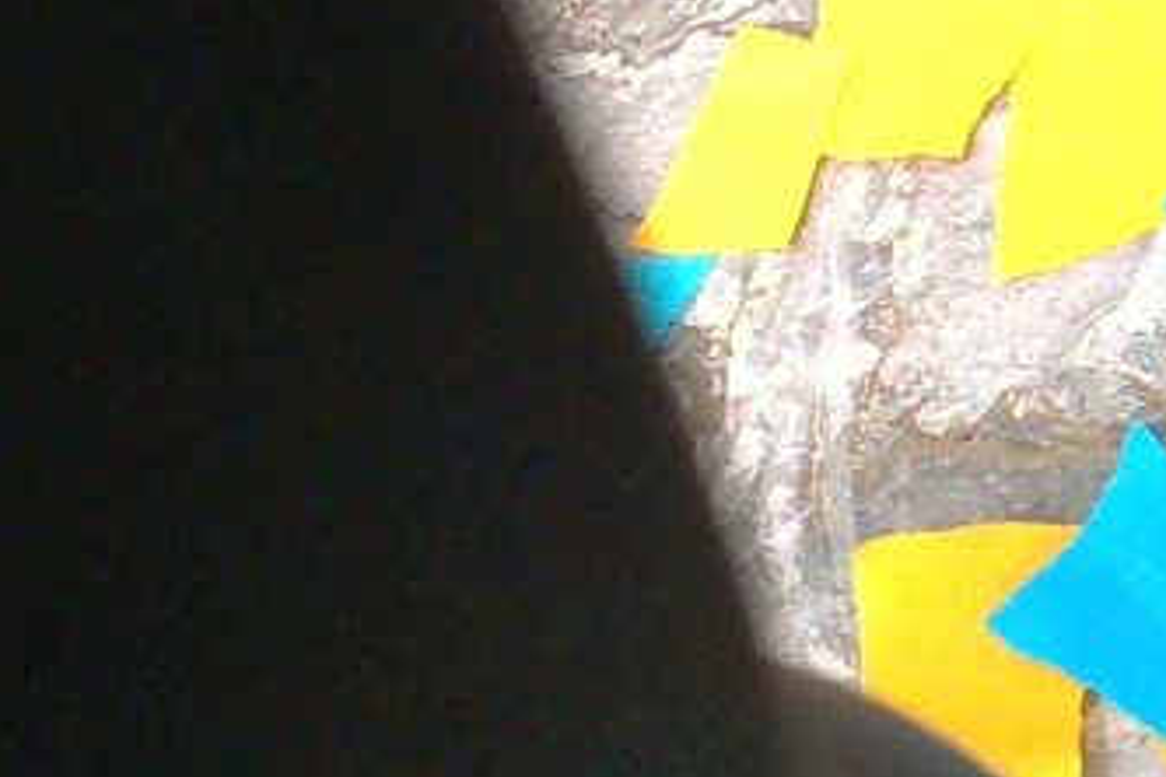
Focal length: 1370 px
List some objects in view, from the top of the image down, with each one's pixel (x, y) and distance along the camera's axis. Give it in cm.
- yellow paper piece: [740, 180], 34.0 cm
- blue paper piece: [663, 288], 34.6 cm

